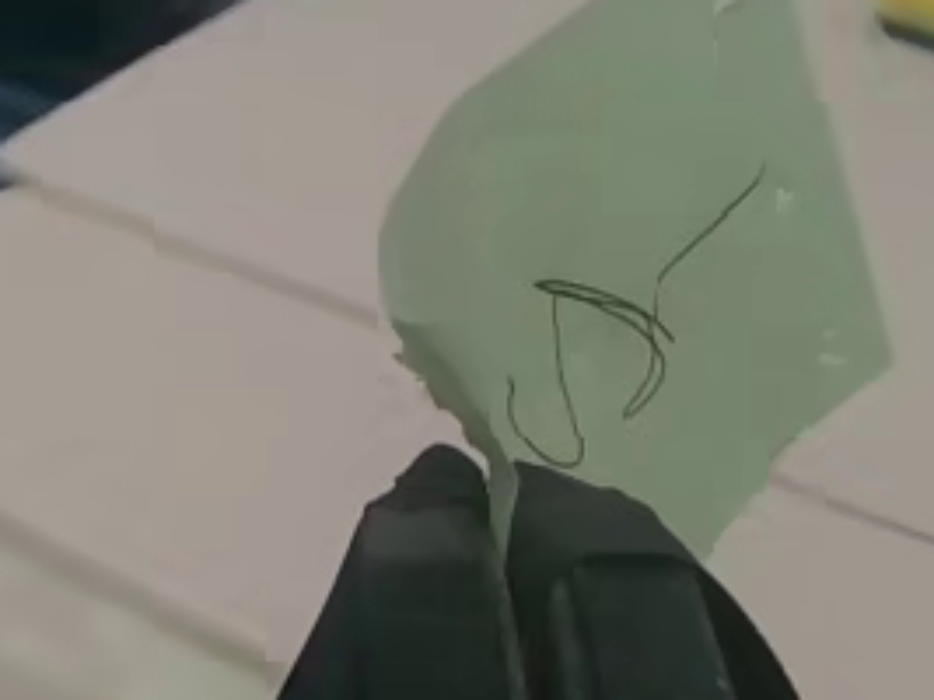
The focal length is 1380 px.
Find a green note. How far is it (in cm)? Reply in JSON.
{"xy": [631, 292], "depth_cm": 12.8}
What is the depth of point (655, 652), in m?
0.07
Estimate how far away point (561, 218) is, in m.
0.13
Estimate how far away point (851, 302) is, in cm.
13.7
